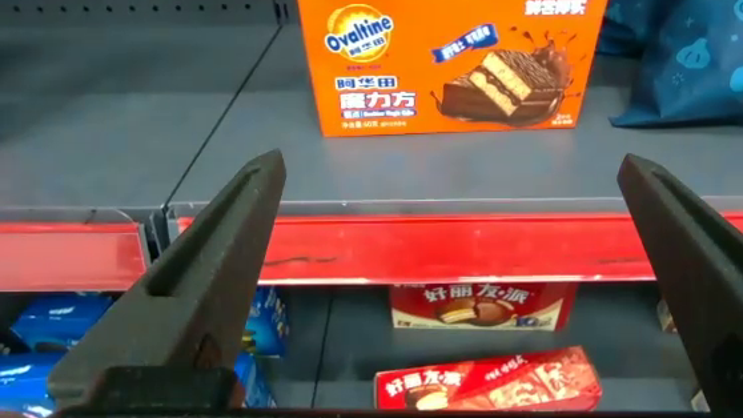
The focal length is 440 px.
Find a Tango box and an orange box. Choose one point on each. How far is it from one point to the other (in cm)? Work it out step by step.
Tango box: pixel (537, 381), depth ≈ 47.6 cm
Orange box: pixel (450, 44), depth ≈ 26.7 cm
Difference in the image plane ≈ 32.4 cm
Depth difference = 47.6 - 26.7 = 20.9 cm
Straight-line distance = √(difference in the image plane² + depth difference²) = √(32.4² + 20.9²) = 38.6 cm
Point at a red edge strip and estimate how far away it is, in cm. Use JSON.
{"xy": [60, 257], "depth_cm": 25.1}
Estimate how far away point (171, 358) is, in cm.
6.4
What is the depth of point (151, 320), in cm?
6.9
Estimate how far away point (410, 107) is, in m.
0.293
